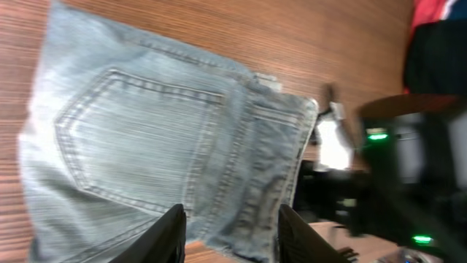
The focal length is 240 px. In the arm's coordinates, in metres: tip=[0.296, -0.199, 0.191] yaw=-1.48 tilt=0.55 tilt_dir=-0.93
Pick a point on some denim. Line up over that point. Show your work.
Denim: at (159, 131)
Spot straight below the gripper: (152, 133)
Offset right in the picture ~ 0.007 m
Offset up in the picture ~ 0.002 m
Picture right, in the arm's axes = (cos(yaw), sin(yaw)) = (cos(-1.48), sin(-1.48)) = (0.091, -0.996)
Picture up, in the arm's axes = (-sin(yaw), cos(yaw)) = (0.996, 0.091)
Move = offset right * picture right + offset up * picture up = 0.007 * (0.091, -0.996) + 0.002 * (0.996, 0.091) = (0.003, -0.007) m
Goal = tip + move = (0.296, -0.199) + (0.003, -0.007) = (0.299, -0.206) m
Distance to move = sqrt(0.003**2 + (-0.007)**2) = 0.008 m
Already lined up (within 0.02 m)? 0.008 < 0.02, so yes
